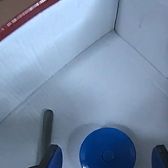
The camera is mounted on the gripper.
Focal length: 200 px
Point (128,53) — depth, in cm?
20.9 cm
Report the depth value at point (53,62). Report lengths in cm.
18.2 cm
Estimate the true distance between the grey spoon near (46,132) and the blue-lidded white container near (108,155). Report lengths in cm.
6.1 cm
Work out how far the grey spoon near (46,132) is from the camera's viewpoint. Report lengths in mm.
180 mm
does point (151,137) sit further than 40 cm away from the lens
no
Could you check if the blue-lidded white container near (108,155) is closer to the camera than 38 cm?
yes
